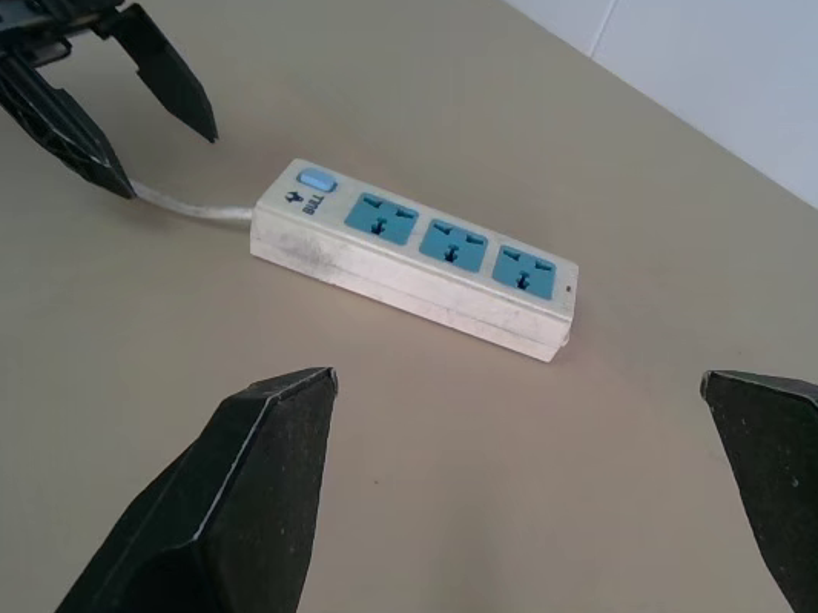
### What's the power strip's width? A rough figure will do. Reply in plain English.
Close to 6 centimetres.

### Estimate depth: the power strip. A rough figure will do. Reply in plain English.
Approximately 32 centimetres.

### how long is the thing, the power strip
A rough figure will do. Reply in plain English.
I'd say 17 centimetres.

